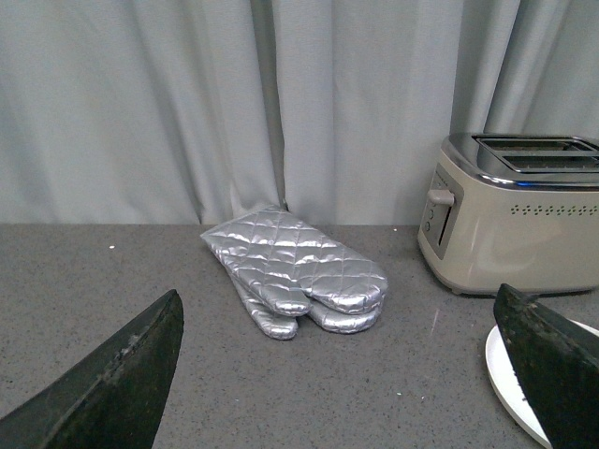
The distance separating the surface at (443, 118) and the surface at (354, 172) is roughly 16 cm.
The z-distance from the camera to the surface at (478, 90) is 55 cm.
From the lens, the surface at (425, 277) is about 56 cm away.
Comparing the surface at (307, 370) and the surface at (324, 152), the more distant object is the surface at (324, 152).
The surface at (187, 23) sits 50 cm from the camera.
